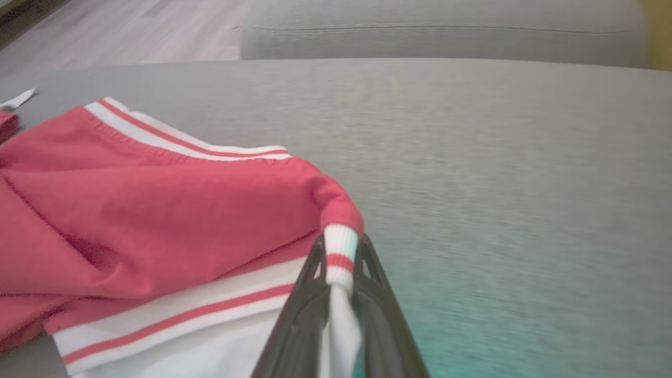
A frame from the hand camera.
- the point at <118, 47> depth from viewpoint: 128.9 centimetres
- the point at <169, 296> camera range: 12.1 centimetres
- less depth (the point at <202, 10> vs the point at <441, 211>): the point at <441, 211>
